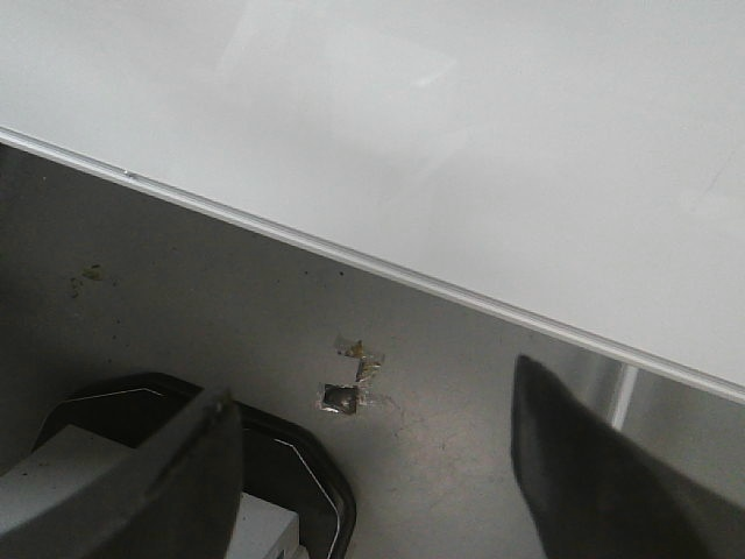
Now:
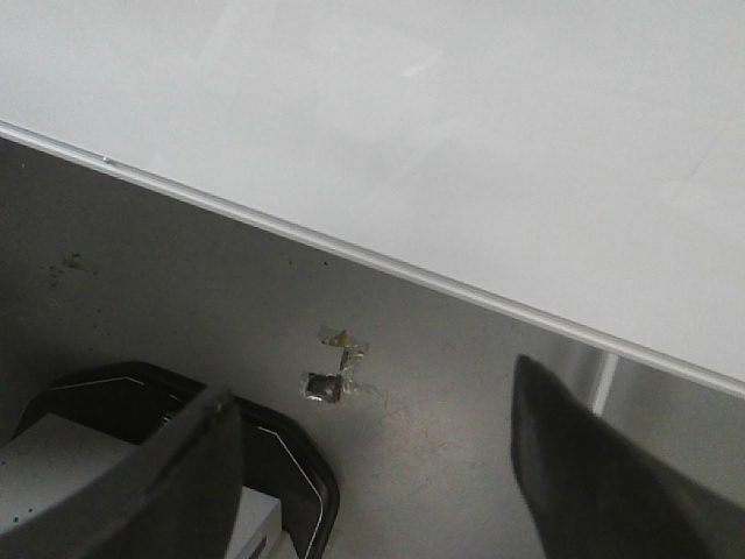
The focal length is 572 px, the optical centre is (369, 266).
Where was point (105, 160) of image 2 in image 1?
[126, 173]
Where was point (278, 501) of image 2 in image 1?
[296, 515]
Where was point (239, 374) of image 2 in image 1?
[255, 385]
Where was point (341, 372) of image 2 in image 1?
[358, 383]
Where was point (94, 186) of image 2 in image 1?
[114, 200]
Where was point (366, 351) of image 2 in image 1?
[382, 362]
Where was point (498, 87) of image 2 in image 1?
[513, 97]
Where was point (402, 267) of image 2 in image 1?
[417, 277]
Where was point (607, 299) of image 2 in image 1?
[626, 310]
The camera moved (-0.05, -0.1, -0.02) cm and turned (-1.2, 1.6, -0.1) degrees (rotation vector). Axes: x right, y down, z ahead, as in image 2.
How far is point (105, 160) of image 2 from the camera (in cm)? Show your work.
Same point in image 1: (126, 173)
Lens distortion: small
With the camera's turn undone = (126, 173) rotated by (1.2, -1.6, 0.1) degrees = (106, 159)
Disparity in x = 106 - 105 = 1 px, too small to triangulate
Estimated depth ≈ 42.6 cm
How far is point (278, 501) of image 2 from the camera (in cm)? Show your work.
Same point in image 1: (296, 515)
Lens distortion: small
With the camera's turn undone = (296, 515) rotated by (1.2, -1.6, 0.1) degrees = (280, 502)
Disparity in x = 280 - 278 = 2 px, too small to triangulate
Estimated depth ≈ 84.2 cm
